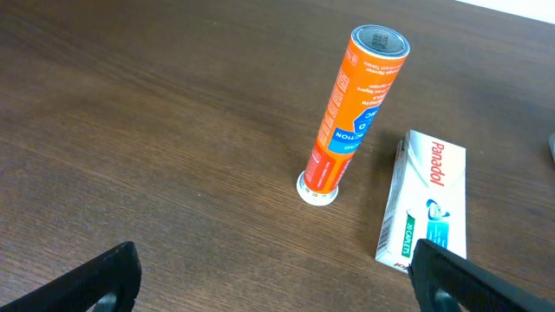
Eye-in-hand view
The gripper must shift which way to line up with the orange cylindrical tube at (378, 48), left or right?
right
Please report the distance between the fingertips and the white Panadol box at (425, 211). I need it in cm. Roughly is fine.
16
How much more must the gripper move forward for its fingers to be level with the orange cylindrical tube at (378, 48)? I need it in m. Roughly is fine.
0.07
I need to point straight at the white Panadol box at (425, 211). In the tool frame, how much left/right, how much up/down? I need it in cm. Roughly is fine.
right 11 / down 5
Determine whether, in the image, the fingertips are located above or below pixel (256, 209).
below
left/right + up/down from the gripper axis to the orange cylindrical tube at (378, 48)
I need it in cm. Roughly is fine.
right 5 / up 6
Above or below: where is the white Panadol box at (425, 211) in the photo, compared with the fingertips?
above
